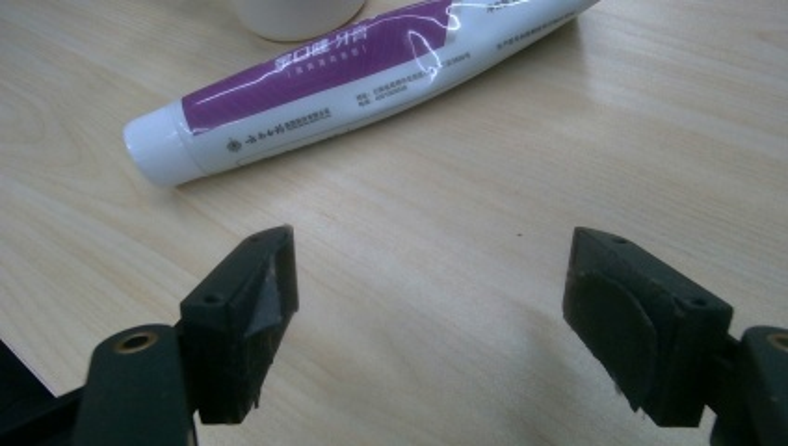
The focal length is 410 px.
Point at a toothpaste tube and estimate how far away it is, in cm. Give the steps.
Pixel: (363, 71)
Edge pixels: (345, 27), (379, 120)
Apparent span = sqrt((379 - 345)^2 + (120 - 27)^2) = 99 px
Physical span ≈ 3.6 cm
Distance from the camera = focal length * physical span / apparent span = 410 * 3.6 / 99 = 14.9 cm
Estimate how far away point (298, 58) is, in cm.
14.7
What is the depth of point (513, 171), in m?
0.147
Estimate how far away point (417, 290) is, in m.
0.129
